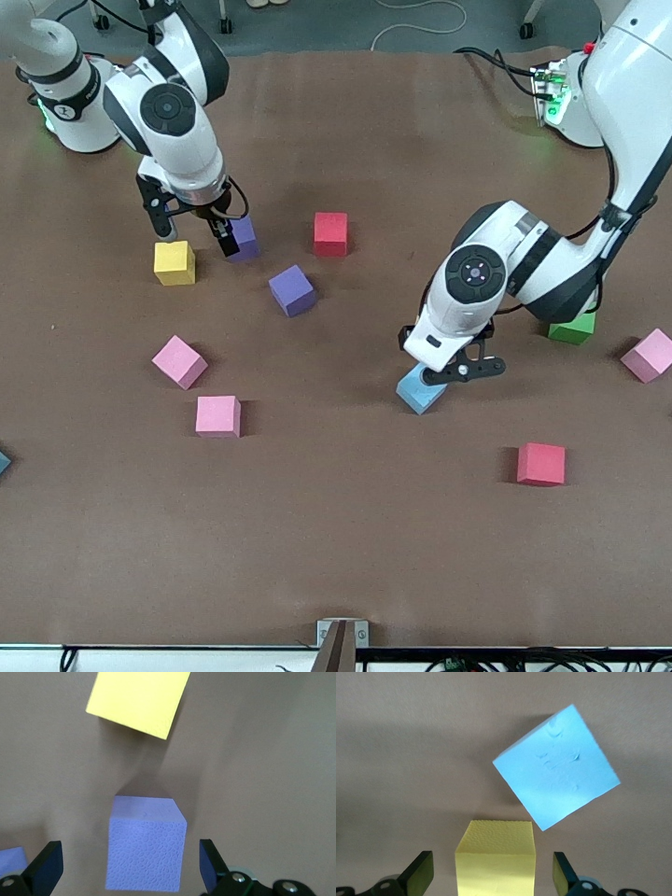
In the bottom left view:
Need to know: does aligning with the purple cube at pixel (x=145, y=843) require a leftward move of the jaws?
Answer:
no
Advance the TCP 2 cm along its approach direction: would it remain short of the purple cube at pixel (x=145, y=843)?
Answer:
no
